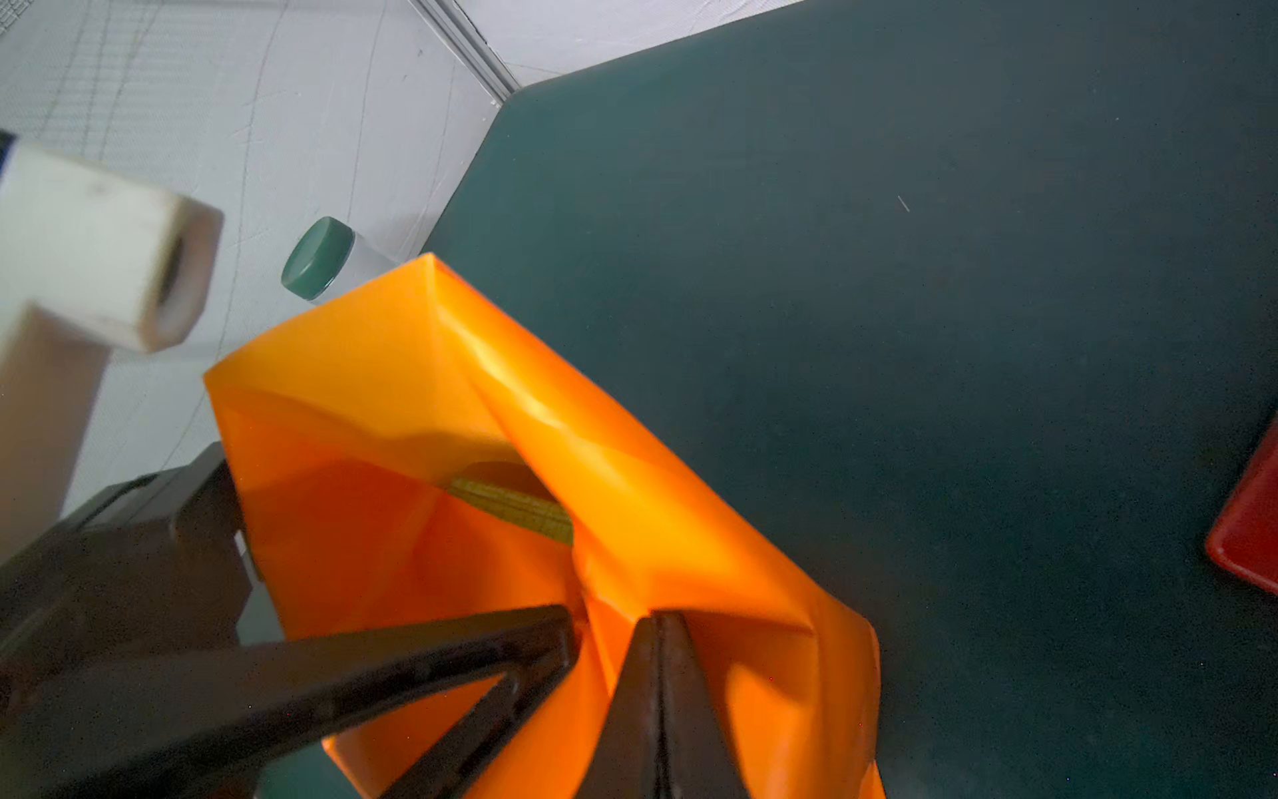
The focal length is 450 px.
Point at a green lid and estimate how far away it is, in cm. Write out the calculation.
Pixel: (317, 259)
Edges: (294, 293), (341, 222)
Span in the image = sqrt((341 - 294)^2 + (293 - 222)^2) = 85 px
Physical span ≈ 8.0 cm
Distance from the camera = focal length * physical span / span in the image = 450 * 8.0 / 85 = 42.4 cm
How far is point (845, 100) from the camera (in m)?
0.316
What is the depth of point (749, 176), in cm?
33.4
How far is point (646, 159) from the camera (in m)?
0.413
